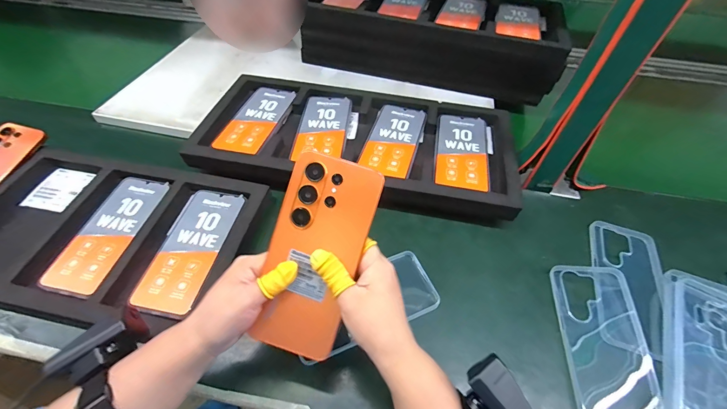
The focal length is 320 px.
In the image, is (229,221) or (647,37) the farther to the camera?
(229,221)

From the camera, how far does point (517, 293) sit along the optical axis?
39.6cm

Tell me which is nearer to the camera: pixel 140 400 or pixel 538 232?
pixel 140 400

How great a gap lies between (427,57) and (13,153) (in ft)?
2.290

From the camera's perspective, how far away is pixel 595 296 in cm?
38.5

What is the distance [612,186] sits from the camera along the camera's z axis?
1.693 ft

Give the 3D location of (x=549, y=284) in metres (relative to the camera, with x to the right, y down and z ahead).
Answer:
(0.233, 0.100, 0.404)

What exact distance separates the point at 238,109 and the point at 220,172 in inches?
5.25

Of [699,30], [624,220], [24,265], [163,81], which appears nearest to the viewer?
[24,265]

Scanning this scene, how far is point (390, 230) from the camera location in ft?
1.496

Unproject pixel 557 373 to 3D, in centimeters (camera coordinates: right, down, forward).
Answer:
(21.1, 18.4, 35.0)

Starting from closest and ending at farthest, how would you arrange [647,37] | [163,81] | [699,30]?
[647,37] → [163,81] → [699,30]

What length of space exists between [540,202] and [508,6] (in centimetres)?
40.2

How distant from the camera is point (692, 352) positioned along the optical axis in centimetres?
37.3

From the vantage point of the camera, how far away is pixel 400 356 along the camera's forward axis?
24.5 centimetres

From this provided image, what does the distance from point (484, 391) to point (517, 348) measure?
156 mm

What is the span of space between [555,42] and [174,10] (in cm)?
99.1

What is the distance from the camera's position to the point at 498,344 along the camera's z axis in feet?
1.176

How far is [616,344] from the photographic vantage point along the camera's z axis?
35.8cm

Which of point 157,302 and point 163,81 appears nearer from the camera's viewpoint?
point 157,302

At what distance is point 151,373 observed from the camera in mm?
255

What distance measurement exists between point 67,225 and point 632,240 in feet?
2.479

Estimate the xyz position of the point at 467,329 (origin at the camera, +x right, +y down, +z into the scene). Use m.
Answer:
(0.119, 0.143, 0.369)
